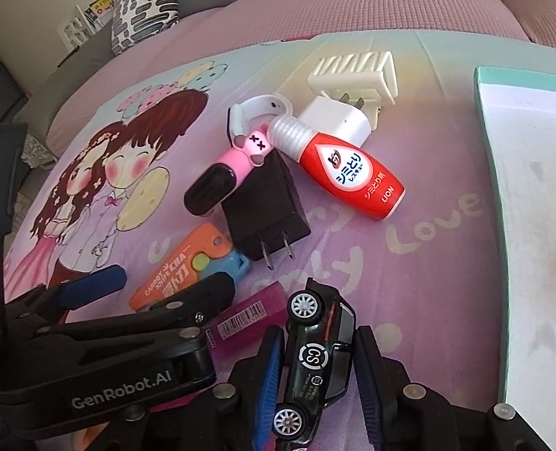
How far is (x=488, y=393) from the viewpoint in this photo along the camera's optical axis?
3.34 inches

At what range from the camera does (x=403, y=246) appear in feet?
0.449

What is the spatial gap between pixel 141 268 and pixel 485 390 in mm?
217

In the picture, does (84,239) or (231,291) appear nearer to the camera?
(231,291)

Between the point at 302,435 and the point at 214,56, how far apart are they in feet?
1.507

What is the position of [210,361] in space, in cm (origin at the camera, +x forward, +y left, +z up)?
(9.1, 2.3, -4.4)

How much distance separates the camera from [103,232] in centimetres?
25.2

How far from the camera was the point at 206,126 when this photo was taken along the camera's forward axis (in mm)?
263

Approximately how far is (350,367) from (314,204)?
9.6 centimetres

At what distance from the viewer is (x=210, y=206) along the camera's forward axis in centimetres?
16.6

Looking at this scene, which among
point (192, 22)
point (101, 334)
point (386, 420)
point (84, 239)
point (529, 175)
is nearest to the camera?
point (386, 420)

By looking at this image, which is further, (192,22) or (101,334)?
(192,22)

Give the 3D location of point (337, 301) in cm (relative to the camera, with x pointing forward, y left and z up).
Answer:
(11.1, -2.2, -2.9)

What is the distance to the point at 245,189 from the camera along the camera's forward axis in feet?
0.537

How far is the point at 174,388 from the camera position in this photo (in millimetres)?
81

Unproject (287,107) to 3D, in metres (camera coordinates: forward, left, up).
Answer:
(0.206, -0.005, 0.085)

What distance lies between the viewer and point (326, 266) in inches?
5.89

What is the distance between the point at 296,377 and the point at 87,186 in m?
0.346

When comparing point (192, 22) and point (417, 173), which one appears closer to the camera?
point (417, 173)

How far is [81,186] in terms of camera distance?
12.91 inches

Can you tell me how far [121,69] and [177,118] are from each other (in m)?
0.725

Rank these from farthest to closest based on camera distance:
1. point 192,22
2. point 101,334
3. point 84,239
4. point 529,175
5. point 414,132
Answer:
1. point 192,22
2. point 84,239
3. point 414,132
4. point 529,175
5. point 101,334

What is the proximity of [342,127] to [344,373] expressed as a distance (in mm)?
127
